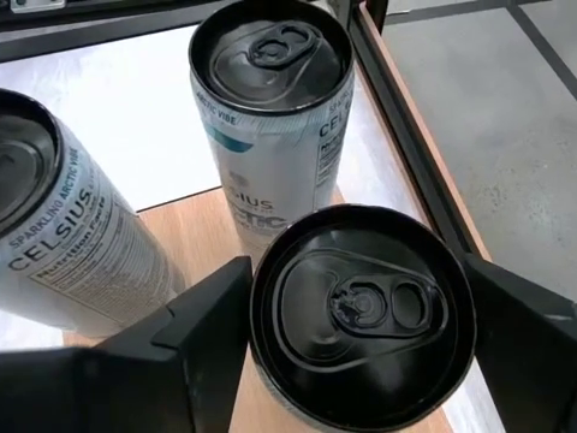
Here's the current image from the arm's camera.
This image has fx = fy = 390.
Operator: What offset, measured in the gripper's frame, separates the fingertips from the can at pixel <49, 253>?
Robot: Left 3.5 inches, up 0.3 inches, forward 0.2 inches
